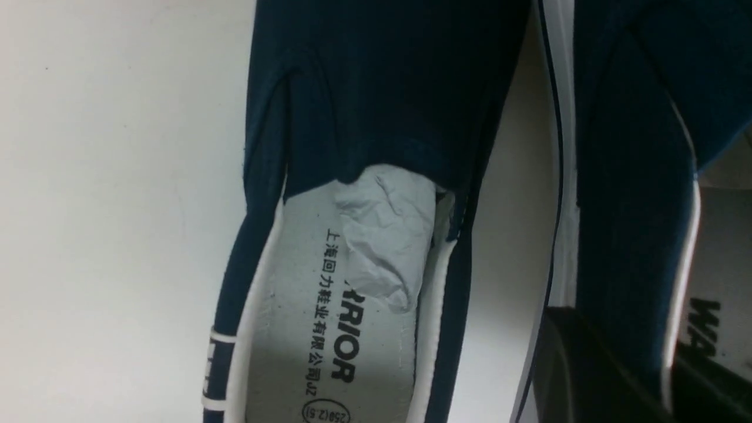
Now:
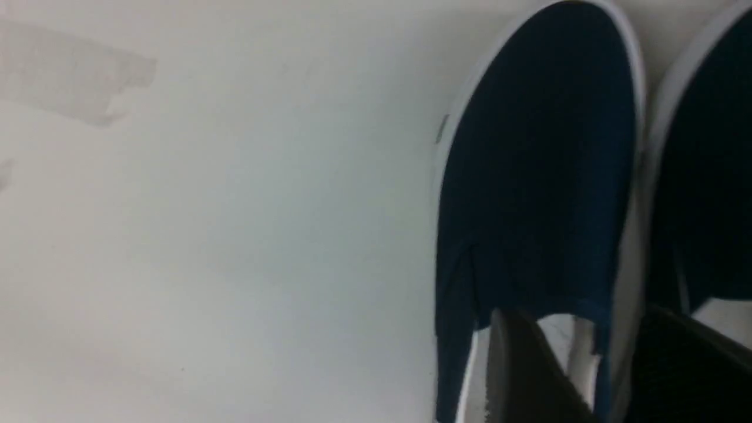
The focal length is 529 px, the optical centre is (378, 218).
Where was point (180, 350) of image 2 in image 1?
out of view
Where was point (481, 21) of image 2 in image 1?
out of view
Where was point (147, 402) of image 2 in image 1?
out of view
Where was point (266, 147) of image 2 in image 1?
out of view
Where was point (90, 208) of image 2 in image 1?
out of view
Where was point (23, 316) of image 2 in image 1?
out of view
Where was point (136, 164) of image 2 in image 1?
out of view
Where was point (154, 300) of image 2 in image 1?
out of view
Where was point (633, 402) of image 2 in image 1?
on the gripper
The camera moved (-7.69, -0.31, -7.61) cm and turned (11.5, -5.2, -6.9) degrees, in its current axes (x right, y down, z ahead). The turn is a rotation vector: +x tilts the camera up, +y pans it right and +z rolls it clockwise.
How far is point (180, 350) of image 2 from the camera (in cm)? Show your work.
Match in image 1: out of view, so can't triangulate
Depth ≈ 30.2 cm
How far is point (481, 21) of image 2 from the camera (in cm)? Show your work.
Match in image 1: out of view, so can't triangulate
Depth ≈ 29.9 cm
